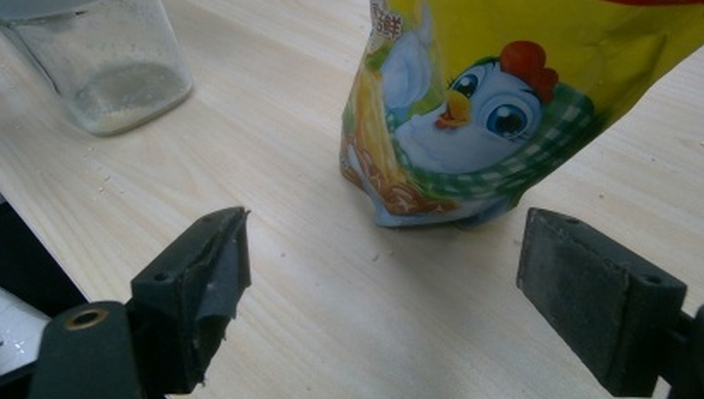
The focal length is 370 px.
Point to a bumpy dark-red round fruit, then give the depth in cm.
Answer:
There isn't a bumpy dark-red round fruit in this view.
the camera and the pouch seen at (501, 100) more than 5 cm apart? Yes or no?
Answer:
yes
